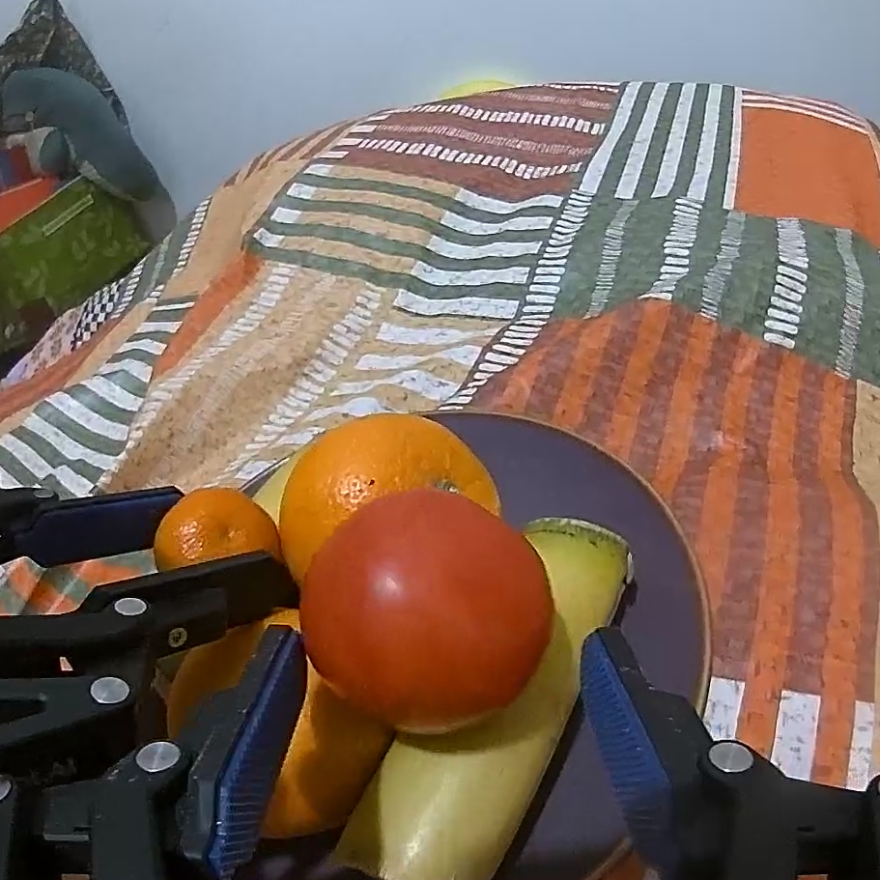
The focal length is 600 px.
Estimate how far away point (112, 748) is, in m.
0.080
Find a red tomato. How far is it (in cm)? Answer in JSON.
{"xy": [427, 604], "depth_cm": 10.6}
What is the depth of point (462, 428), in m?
0.227
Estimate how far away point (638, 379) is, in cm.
25.0
